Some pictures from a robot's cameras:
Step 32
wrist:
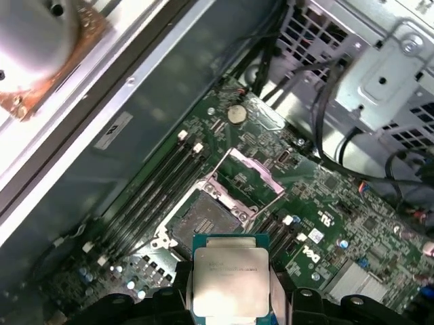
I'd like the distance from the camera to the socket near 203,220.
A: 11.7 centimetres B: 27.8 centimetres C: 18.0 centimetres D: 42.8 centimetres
B: 27.8 centimetres
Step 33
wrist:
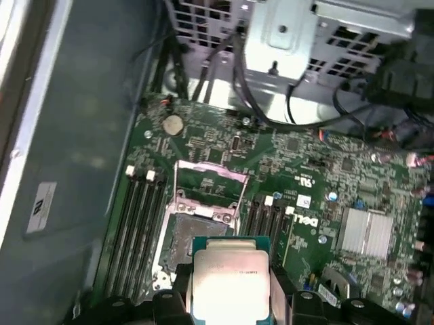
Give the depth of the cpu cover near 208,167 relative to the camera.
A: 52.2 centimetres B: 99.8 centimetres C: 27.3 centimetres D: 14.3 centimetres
C: 27.3 centimetres
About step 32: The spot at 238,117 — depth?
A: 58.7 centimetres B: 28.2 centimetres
B: 28.2 centimetres
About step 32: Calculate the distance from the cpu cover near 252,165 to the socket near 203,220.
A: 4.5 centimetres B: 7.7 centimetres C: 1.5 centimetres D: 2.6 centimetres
B: 7.7 centimetres
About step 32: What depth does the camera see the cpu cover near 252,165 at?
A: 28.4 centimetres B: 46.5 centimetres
A: 28.4 centimetres
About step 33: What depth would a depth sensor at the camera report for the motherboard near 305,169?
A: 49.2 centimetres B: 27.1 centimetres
B: 27.1 centimetres
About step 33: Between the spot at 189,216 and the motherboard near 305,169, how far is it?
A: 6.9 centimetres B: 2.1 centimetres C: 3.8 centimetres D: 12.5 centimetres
D: 12.5 centimetres
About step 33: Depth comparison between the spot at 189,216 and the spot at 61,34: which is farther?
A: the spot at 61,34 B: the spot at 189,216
B: the spot at 189,216
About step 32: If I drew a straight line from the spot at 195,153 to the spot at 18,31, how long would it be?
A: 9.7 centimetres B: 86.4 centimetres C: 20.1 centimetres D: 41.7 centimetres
C: 20.1 centimetres
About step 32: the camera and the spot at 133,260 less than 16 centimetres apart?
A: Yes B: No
B: No
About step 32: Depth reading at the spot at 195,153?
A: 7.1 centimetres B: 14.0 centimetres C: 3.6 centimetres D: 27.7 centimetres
D: 27.7 centimetres
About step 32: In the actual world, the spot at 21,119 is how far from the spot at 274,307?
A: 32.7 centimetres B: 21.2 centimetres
A: 32.7 centimetres
